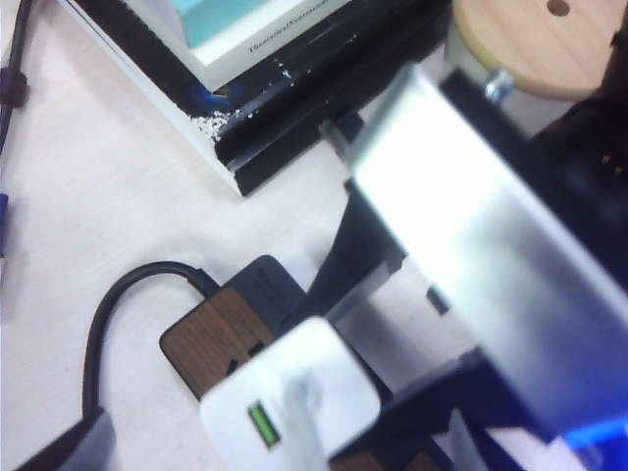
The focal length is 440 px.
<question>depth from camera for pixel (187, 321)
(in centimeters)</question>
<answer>22.1 centimeters</answer>
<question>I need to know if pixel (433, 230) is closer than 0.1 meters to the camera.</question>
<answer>yes</answer>
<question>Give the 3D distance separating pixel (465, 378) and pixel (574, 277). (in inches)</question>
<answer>3.1 inches</answer>
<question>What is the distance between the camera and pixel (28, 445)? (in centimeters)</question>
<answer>22.9 centimeters</answer>
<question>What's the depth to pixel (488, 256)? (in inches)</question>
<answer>3.1 inches</answer>
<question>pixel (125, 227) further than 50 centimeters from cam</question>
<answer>no</answer>
